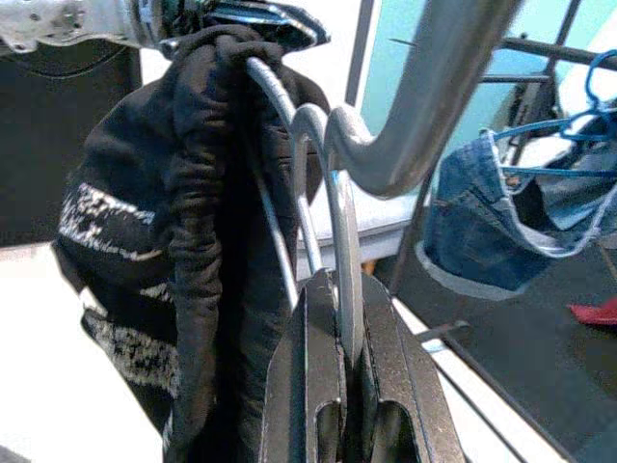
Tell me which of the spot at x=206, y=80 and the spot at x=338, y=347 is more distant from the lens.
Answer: the spot at x=206, y=80
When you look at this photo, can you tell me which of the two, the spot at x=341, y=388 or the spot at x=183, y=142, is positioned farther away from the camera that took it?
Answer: the spot at x=183, y=142
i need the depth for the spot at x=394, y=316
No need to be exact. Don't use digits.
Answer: seventy-nine millimetres
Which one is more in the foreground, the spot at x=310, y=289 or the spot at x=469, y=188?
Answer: the spot at x=310, y=289
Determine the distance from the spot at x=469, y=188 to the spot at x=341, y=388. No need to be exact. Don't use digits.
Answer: four hundred ninety-seven millimetres
